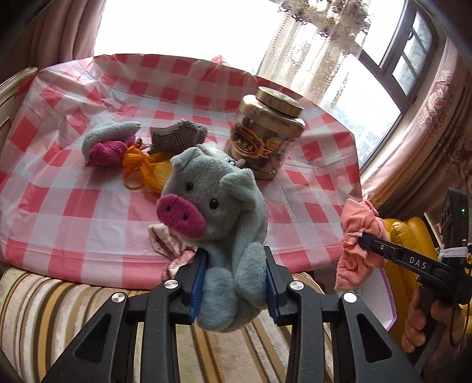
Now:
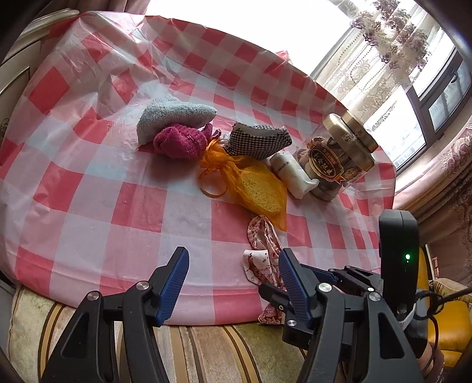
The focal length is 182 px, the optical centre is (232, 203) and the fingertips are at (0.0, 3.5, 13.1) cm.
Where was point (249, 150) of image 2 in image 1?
[164, 147]
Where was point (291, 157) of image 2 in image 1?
[212, 145]
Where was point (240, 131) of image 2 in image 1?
[155, 134]
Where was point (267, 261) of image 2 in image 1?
[165, 231]
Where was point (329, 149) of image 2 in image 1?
[244, 127]
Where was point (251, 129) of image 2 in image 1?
[162, 129]
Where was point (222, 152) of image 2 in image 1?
[138, 153]
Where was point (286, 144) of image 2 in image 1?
[194, 133]
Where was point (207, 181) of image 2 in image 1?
[131, 178]
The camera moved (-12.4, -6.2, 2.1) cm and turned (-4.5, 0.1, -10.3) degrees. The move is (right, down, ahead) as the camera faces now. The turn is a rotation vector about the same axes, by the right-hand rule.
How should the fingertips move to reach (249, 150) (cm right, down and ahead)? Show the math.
Match in image 1: (164, 147)
Lens distortion: too large to triangulate
Depth by eye ≈ 26.6 cm
Right of the camera ≈ 2.6 cm
Down from the camera ≈ -8.0 cm
Offset = (right, down, depth) - fingertips = (2.6, -8.0, 26.6) - (0.0, 3.5, 13.1) = (2.6, -11.5, 13.5) cm
Between the fingers? no
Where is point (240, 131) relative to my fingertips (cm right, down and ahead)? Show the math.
Match in image 1: (155, 134)
Lens distortion: too large to triangulate
Depth by eye ≈ 25.3 cm
Right of the camera ≈ 1.1 cm
Down from the camera ≈ -10.6 cm
Offset = (right, down, depth) - fingertips = (1.1, -10.6, 25.3) - (0.0, 3.5, 13.1) = (1.1, -14.1, 12.2) cm
Between the fingers? no
